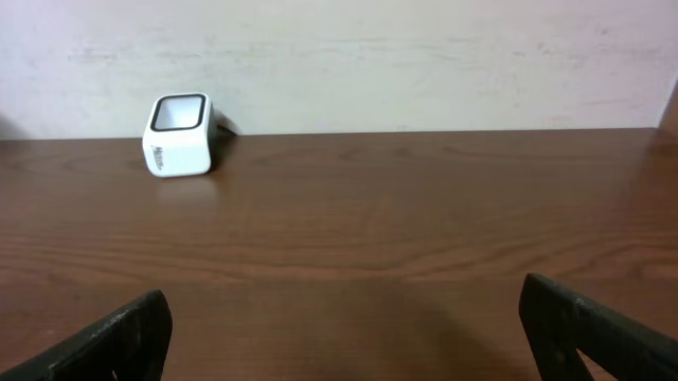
How far is the pale wall @ <339, 53> from me, looking through this camera? Use centimeters.

Depth: 54.7 cm.

Looking at this photo, what's the depth of pixel <264, 207>? Use centimeters.

Close to 42.1 cm.

Distance of pixel <329, 152> from the lens? Use centimeters.

I'd say 54.8 cm.

depth from camera for pixel <316, 66>
Use centimeters.

Somewhere near 55.7 cm.

Quick one: depth of pixel <600, 350>? Use centimeters.

That's 6.4 cm.

Tell me which of pixel <341, 79> and pixel <575, 361> sits nearer to the lens.

Pixel <575, 361>, it seems.

Distance between the pale wall @ <339, 53> and pixel <600, 350> please
Use centimeters.

roughly 54.4 cm

What's the as-the-crow-flies distance from pixel <316, 66> to pixel <341, 79>? Use centimeters.

About 4.7 cm, straight-line.

